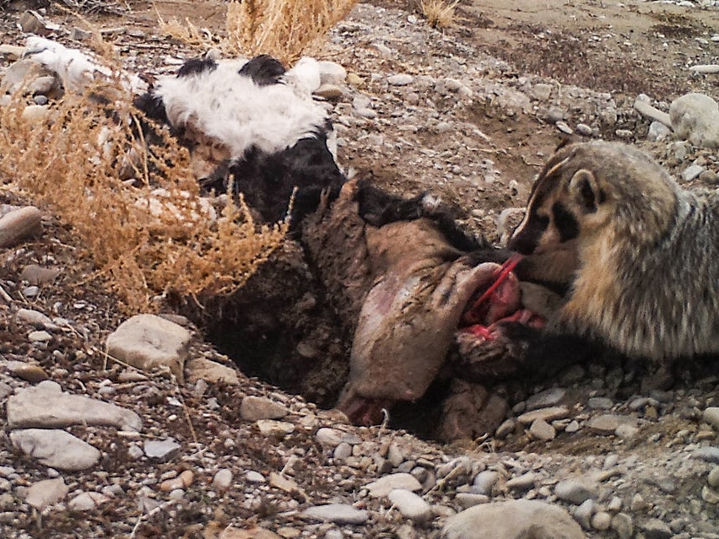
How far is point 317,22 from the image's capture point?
194 cm

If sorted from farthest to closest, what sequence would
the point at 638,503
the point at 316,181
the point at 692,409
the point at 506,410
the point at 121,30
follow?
the point at 121,30 > the point at 316,181 > the point at 506,410 > the point at 692,409 > the point at 638,503

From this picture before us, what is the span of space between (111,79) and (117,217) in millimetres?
553

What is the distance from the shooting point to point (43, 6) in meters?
2.32

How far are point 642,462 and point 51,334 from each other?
909 millimetres

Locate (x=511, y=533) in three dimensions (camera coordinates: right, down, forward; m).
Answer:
(0.17, 0.29, 0.95)

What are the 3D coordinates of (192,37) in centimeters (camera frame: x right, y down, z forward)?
(-41, -57, 212)

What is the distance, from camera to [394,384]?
1504 millimetres

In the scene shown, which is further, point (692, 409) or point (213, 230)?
point (213, 230)

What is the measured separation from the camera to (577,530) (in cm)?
97

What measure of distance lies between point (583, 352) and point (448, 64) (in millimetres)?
594

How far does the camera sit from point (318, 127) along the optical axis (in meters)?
1.87

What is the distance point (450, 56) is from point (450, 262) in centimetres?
40

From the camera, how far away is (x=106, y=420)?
119 cm

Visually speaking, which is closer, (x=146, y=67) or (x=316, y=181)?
(x=316, y=181)

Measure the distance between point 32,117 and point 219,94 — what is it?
1.36ft

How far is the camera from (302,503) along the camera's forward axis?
3.54 feet

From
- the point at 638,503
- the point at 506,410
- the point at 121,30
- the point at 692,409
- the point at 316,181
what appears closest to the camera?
the point at 638,503

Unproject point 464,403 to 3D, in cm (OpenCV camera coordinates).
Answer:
(18, 23, 150)

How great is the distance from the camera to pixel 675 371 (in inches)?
54.1

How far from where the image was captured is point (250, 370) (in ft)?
5.12

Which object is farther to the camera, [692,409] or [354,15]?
[354,15]

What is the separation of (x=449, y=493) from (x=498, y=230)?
0.66 m
